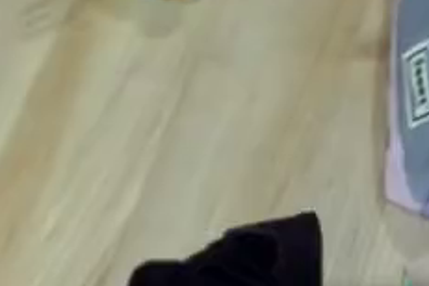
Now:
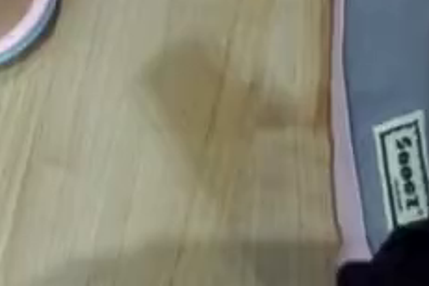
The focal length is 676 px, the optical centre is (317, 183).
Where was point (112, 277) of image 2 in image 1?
[239, 140]
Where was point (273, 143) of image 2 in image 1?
[362, 69]
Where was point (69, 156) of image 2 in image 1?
[223, 58]
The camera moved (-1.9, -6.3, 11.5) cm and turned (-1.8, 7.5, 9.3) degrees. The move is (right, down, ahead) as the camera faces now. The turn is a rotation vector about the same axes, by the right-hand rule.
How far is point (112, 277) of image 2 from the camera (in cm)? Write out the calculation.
In image 1: (239, 140)
Lens distortion: small
Without the rotation = (239, 140) rotated by (1.8, -7.5, -9.3) degrees = (140, 138)
Shift in y = 138 - 277 = -139 px
Pixels from centre = 138 - 183 = -45 px
Depth = (focal length · move down - pixels from centre · move ahead) / shift = (676 · (-6.3) - (-45) · 11.5) / (-139) = (-4258.8 - (-517.5)) / (-139) = -3741.3 / (-139) = 26.9 cm
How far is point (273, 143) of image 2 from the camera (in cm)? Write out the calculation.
In image 1: (362, 69)
Lens distortion: small
Without the rotation = (362, 69) rotated by (1.8, -7.5, -9.3) degrees = (253, 48)
Shift in y = 48 - 143 = -95 px
Pixels from centre = 48 - 183 = -135 px
Depth = (focal length · move down - pixels from centre · move ahead) / shift = (676 · (-6.3) - (-135) · 11.5) / (-95) = (-4258.8 - (-1552.5)) / (-95) = -2706.3 / (-95) = 28.5 cm
